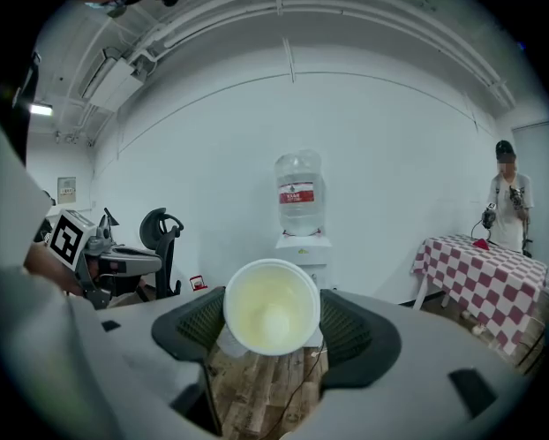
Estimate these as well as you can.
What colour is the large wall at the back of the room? The wall is white.
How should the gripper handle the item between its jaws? Hold it gently and keep it upright so that it isn't crushed and nothing spills.
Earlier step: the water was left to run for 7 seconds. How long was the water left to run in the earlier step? It was left to run for 7 seconds.
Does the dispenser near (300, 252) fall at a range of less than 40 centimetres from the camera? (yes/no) no
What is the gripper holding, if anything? A white cup
